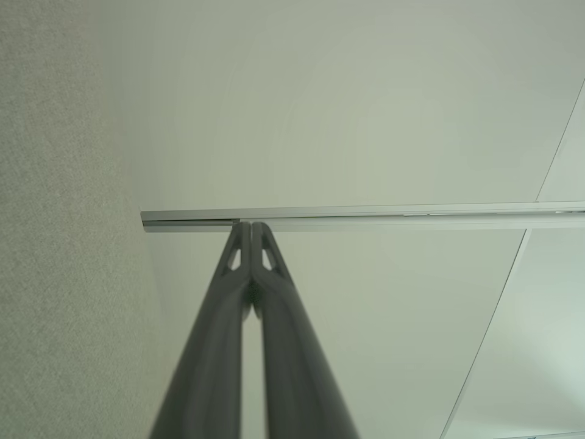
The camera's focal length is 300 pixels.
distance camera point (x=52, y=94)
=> About 0.200 m
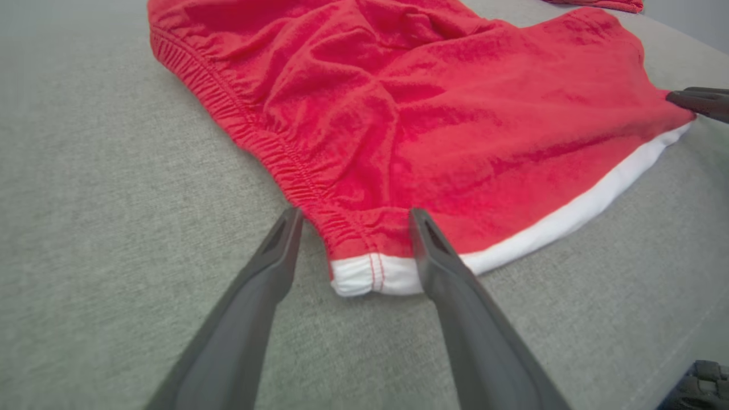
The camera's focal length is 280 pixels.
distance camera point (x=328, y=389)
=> About 0.097 m
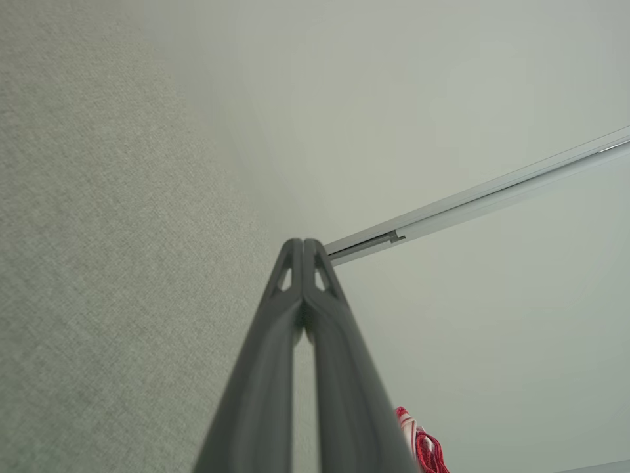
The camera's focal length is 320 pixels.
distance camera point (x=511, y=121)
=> About 0.605 m
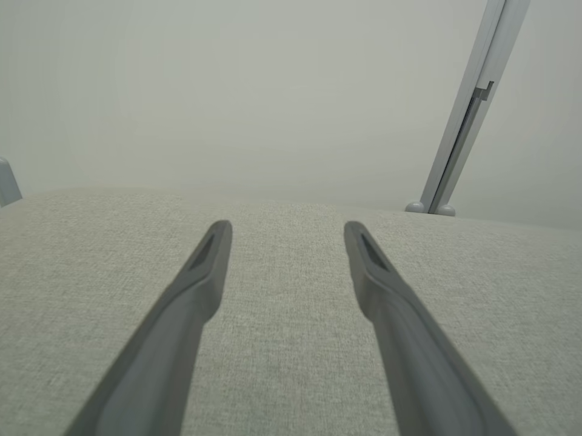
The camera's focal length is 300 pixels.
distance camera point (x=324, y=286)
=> About 0.231 m
